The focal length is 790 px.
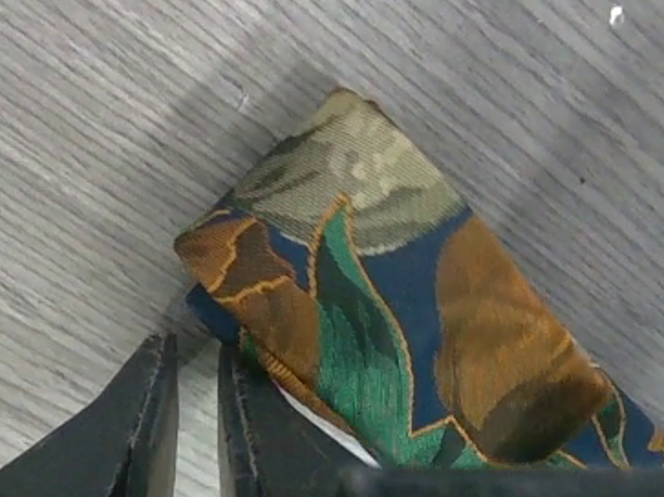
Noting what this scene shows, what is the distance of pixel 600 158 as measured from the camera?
164 mm

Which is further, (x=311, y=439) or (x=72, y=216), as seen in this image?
(x=72, y=216)

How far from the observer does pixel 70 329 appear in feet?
0.461

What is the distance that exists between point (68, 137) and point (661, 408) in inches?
5.56

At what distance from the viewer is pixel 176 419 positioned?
147mm

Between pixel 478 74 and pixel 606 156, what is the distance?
0.108ft

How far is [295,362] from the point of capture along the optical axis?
4.64 inches

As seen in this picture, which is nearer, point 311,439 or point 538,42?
point 311,439

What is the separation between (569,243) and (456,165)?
0.102 ft

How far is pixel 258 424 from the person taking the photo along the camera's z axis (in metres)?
0.100

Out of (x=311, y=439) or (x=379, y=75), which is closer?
(x=311, y=439)

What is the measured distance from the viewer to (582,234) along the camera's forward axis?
168 mm

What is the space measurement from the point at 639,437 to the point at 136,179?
0.110 m

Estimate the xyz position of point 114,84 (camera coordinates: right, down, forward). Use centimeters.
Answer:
(-3.7, -2.8, 13.1)

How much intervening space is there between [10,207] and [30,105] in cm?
1.8

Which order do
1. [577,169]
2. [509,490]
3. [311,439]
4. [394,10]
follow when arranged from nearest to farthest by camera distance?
[509,490] < [311,439] < [394,10] < [577,169]

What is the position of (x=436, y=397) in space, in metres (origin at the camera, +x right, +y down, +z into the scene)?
(0.014, 0.021, 0.116)

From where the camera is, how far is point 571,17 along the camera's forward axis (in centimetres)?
15.4

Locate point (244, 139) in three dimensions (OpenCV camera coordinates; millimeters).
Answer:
(-16, -19, 141)

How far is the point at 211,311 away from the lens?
0.465ft

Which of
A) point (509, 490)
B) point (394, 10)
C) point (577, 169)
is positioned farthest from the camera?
point (577, 169)

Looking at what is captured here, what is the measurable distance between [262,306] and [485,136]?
6.2cm

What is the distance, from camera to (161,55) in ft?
0.433
